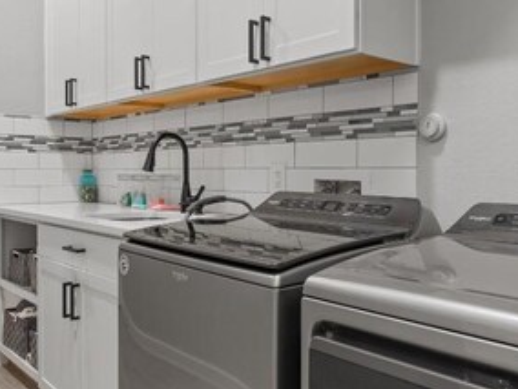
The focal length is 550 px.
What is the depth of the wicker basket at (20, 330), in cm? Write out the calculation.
Edges: (22, 300), (22, 359)
Real size ≈ 29.4 cm
Size in the image = 359 − 300 = 59 px
Distance from the camera = focal length × real size ÷ size in the image = 550 × 29.4 ÷ 59 = 274.1 cm
